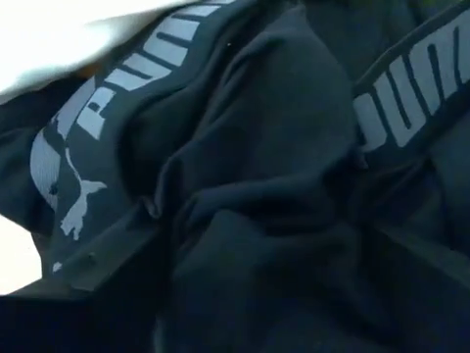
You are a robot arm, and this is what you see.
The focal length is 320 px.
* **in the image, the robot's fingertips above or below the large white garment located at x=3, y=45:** Below.
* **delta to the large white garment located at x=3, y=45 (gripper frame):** Left 9.0cm, up 6.2cm and forward 1.9cm.
